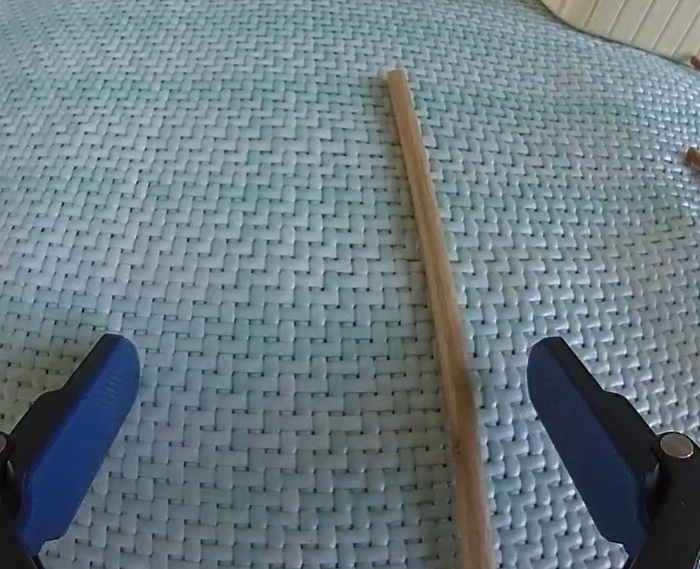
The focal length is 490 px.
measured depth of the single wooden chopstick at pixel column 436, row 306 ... 0.131 m
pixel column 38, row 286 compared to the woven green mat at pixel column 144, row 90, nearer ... pixel column 38, row 286
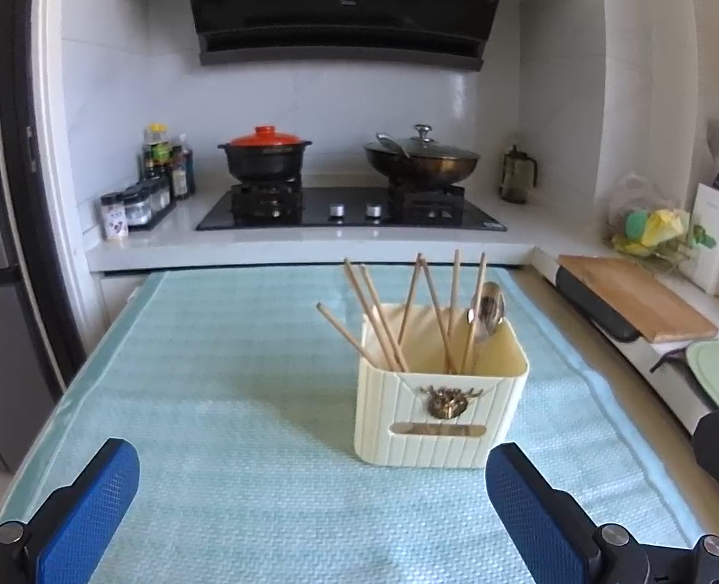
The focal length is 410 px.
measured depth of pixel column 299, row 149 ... 1.032 m
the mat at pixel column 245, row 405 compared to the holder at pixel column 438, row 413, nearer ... the holder
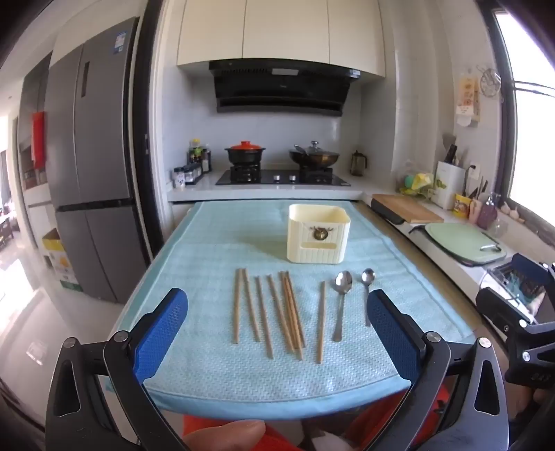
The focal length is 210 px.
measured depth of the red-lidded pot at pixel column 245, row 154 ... 1.174 m
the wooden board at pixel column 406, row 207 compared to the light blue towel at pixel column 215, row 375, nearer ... the light blue towel
